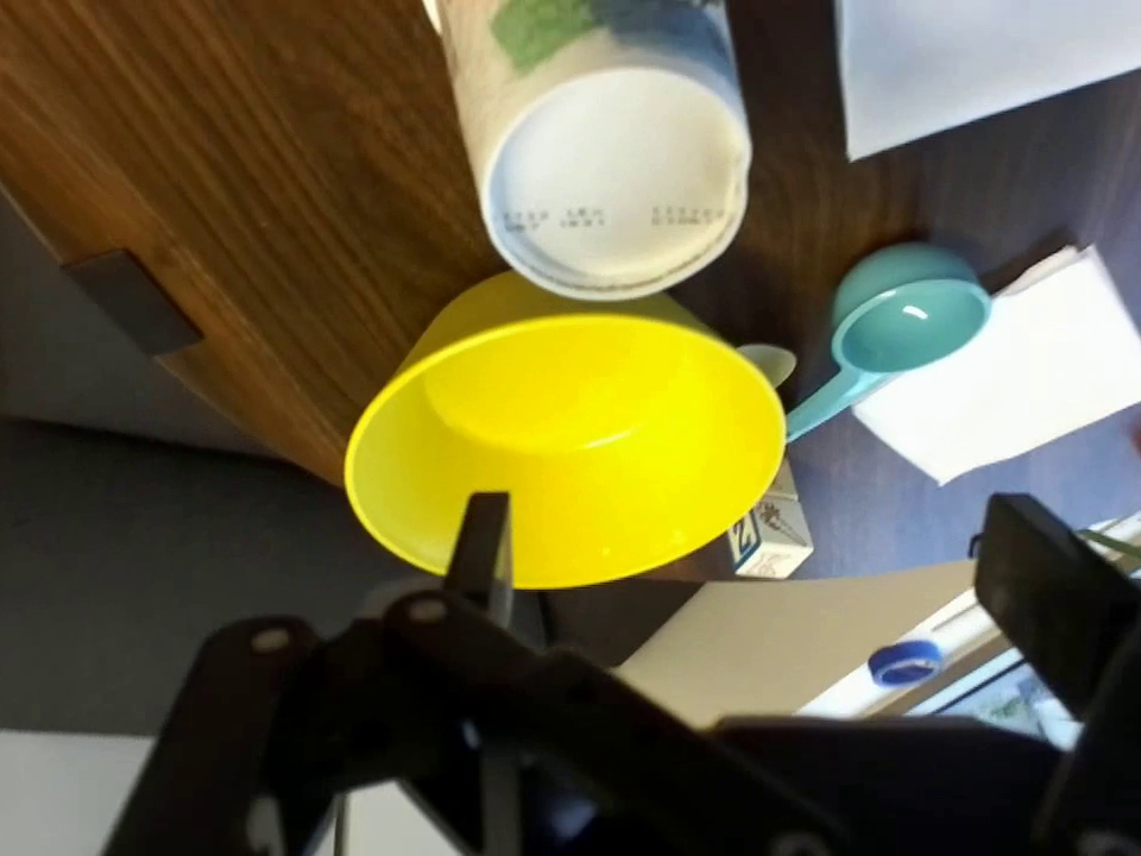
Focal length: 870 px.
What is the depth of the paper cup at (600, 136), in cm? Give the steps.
Actual size ≈ 5.8 cm
Edge pixels: (471, 162), (743, 108)
Apparent size = √((743 - 471)² + (162 - 108)²) = 277 px
Distance from the camera = focal length · actual size / apparent size = 870 · 5.8 / 277 = 18.2 cm
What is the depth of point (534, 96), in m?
0.173
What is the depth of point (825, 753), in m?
0.091
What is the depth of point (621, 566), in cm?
41.6
